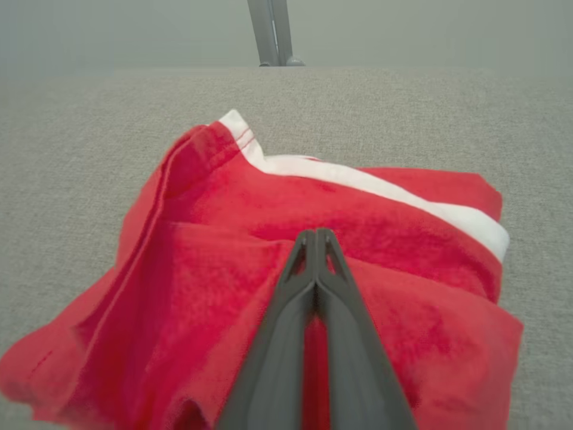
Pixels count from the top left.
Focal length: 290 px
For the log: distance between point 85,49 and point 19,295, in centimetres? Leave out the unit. 69.8
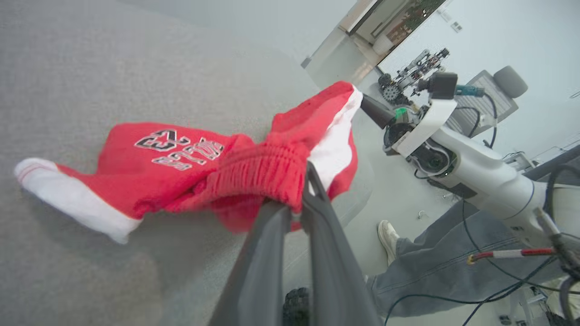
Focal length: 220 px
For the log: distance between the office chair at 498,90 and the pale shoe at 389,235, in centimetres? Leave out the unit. 180.6
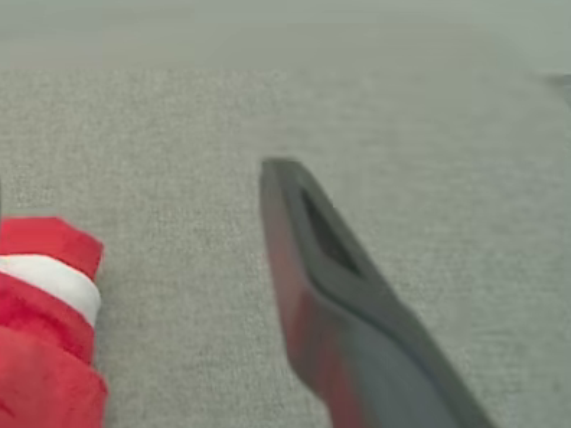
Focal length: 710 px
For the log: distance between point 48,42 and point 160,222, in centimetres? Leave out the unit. 20.3
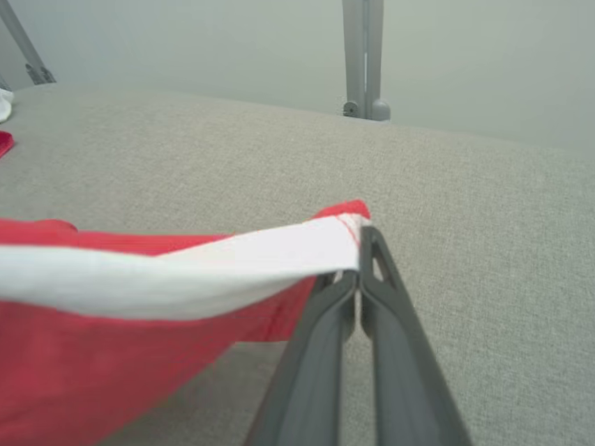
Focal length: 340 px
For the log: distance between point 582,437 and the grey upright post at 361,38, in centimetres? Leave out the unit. 62.6
